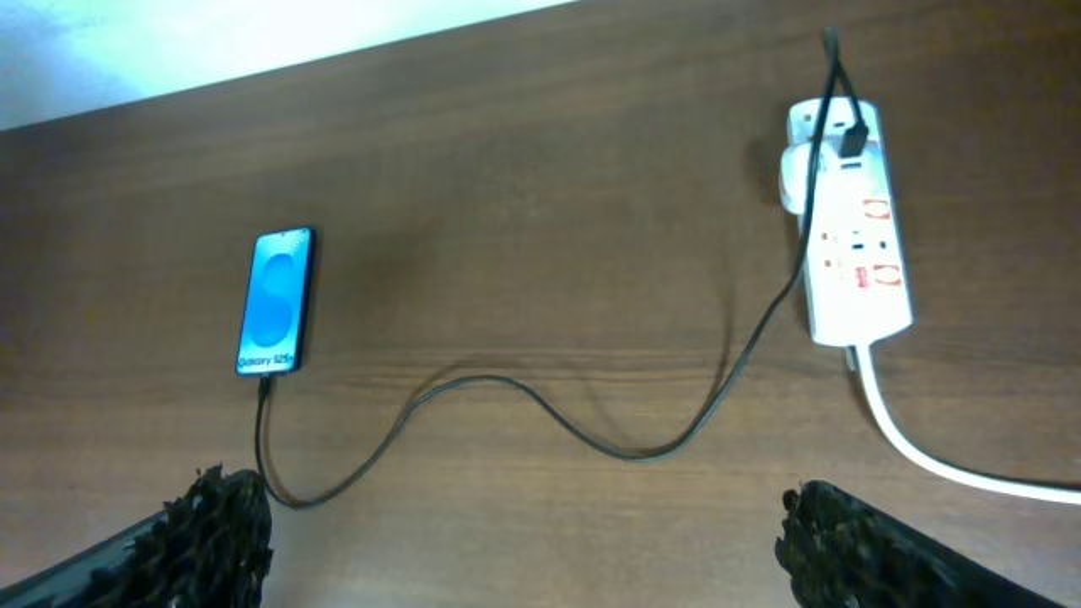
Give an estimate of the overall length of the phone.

I'd say 15.6 centimetres.

